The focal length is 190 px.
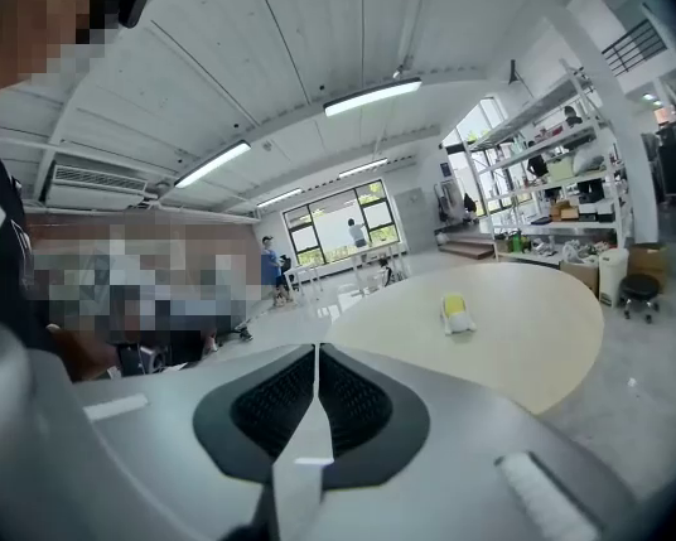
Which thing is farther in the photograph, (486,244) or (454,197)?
(454,197)

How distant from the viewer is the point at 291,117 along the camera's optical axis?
2.01 metres

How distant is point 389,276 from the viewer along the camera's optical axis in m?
3.01

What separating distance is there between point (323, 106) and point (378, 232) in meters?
3.95

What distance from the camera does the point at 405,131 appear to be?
3545mm

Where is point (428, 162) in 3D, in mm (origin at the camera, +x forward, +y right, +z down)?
(5084, 2816, -3239)

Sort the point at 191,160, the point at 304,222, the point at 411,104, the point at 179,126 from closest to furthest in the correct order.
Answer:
the point at 179,126 → the point at 191,160 → the point at 411,104 → the point at 304,222

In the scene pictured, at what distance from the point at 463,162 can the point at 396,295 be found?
7149mm

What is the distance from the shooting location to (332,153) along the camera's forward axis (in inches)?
144.34

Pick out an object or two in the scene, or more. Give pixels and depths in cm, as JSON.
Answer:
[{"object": "soap", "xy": [455, 312], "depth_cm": 56.7}]

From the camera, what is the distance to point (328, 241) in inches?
207.50

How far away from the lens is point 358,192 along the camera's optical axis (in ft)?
16.77

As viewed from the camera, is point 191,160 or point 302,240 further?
point 302,240

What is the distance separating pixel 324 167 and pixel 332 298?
2901 mm

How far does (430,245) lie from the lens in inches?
218.57

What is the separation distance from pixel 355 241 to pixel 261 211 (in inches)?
108.62

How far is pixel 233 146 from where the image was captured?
1.81m

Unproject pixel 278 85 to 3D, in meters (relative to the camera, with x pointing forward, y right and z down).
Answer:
(1.477, -0.611, -2.017)
